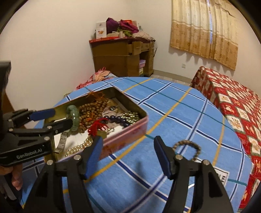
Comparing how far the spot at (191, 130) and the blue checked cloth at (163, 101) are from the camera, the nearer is the spot at (191, 130).
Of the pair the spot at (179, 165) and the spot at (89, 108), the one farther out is the spot at (89, 108).
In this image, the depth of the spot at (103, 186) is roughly 0.119 m.
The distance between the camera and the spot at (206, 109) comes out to 0.232 m.
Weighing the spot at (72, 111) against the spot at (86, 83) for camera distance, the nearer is the spot at (72, 111).
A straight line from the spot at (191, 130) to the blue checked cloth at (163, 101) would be 0.118 m long.
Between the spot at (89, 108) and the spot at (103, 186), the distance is 0.166 m.
